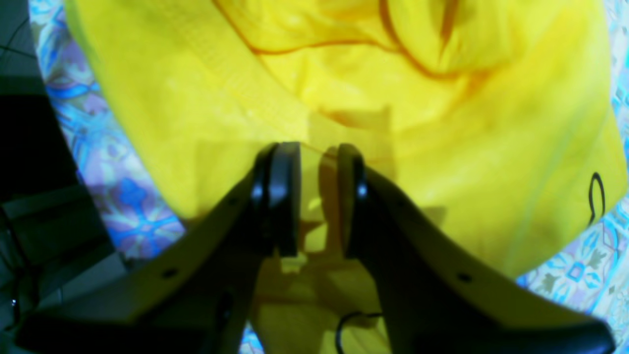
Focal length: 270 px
Operator: Is the spot at (396, 75) further away from the camera than the spot at (123, 252)? Format: JSON
Robot: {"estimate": false}
Operator: how far away is the spot at (56, 106) from the camera in this shot
Report lengths in centimetres. Format: JSON
Robot: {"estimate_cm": 14.2}
Operator: distance from camera to the spot at (564, 267)? Report lengths in centimetres. Format: JSON
Robot: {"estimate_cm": 18.4}
Operator: How far does the spot at (108, 198) lie from the point of view of this shot? Report lengths in centimetres. Format: JSON
Robot: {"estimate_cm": 15.0}
Operator: Where along the depth axis is the spot at (343, 48), counting from the camera? Report lengths in centimetres. Format: JSON
Robot: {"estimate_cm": 13.1}
